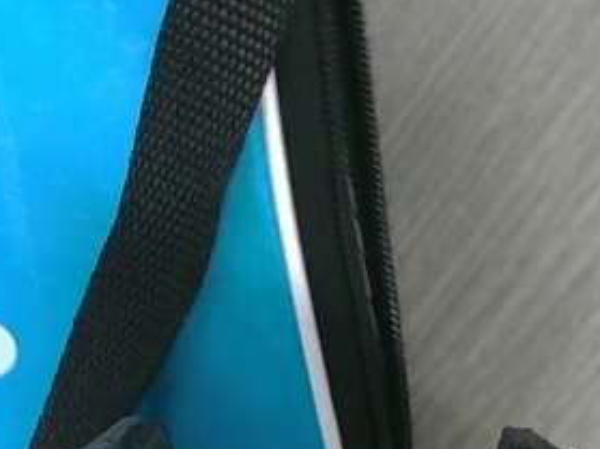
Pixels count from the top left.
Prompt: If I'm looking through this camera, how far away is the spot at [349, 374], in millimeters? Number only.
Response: 144

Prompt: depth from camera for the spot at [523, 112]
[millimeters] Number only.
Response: 171

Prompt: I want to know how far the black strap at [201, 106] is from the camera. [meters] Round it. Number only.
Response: 0.14

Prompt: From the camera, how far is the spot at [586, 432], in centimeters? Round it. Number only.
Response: 17

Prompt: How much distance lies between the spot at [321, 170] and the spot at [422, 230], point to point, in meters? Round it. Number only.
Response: 0.04

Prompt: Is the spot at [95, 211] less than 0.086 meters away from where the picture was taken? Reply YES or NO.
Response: NO

